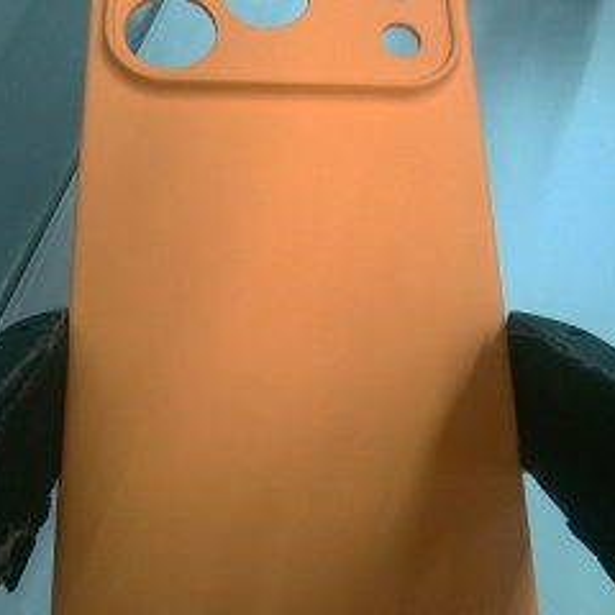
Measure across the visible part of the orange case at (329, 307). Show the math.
Real size ≈ 7.0 cm
Edges: (73, 307), (500, 307)
Size in pixels = 500 - 73 = 427 px
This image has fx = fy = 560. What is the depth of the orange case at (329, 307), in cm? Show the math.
Depth = focal length · real size / size in pixels = 560 · 7.0 / 427 = 9.2 cm
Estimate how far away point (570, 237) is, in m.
0.189
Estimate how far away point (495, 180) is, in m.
0.191
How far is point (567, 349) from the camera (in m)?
0.079
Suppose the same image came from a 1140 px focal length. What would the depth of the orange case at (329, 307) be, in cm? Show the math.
Depth = focal length · real size / size in pixels = 1140 · 7.0 / 427 = 18.7 cm
